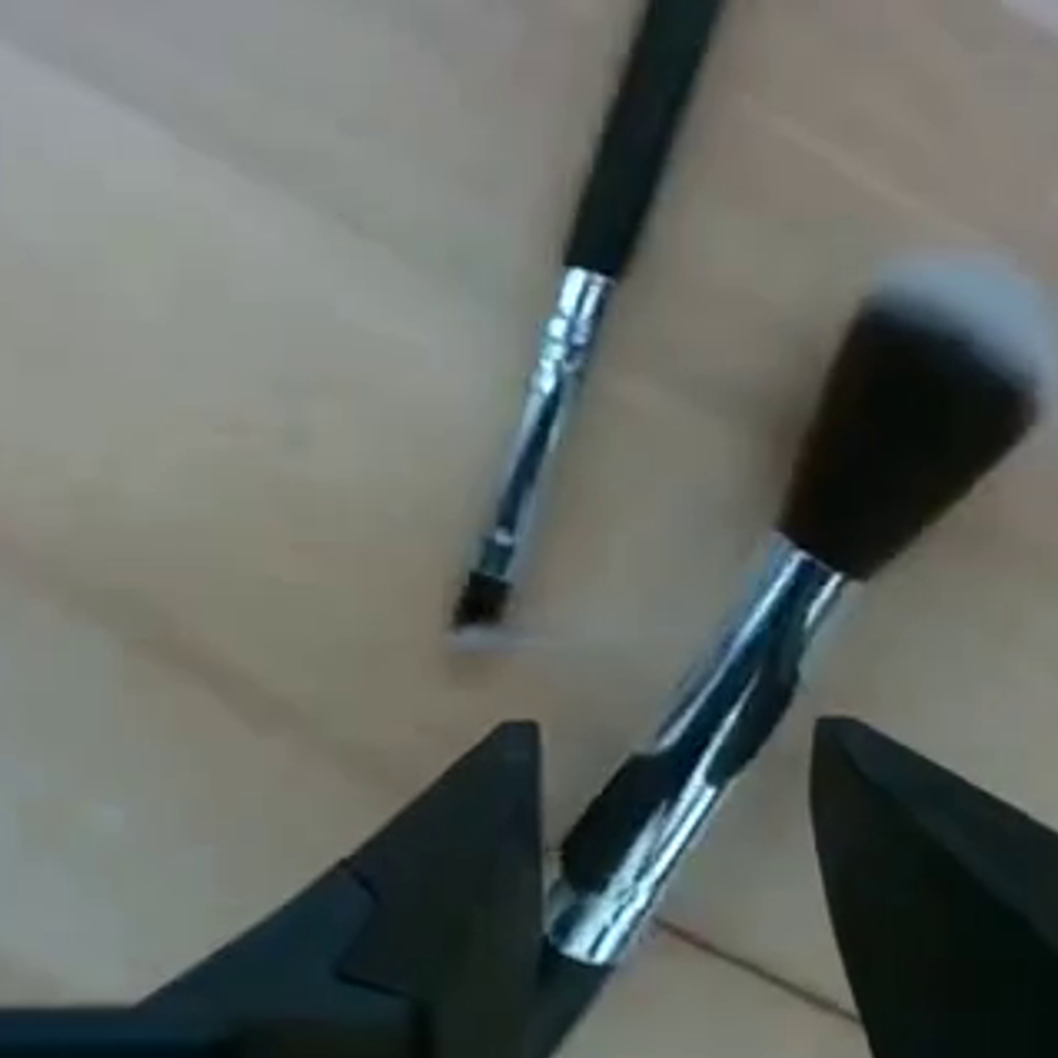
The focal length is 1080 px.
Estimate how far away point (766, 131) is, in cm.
9.6
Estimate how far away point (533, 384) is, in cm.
10.2
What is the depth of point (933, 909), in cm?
7.8
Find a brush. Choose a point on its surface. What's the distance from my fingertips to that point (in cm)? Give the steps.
Where the fingertips would meet: at (700, 773), depth ≈ 10.9 cm
Brush: at (946, 367), depth ≈ 9.5 cm
Ahead = object depth − fingertip depth = 9.5 − 10.9 = -1.4 cm
Right of the fingertips ≈ 2.0 cm
Down from the fingertips ≈ -3.8 cm
Straight-line distance = √(ahead² + right² + down²) = √((-1.4)² + 2.0² + (-3.8)²) = 4.5 cm
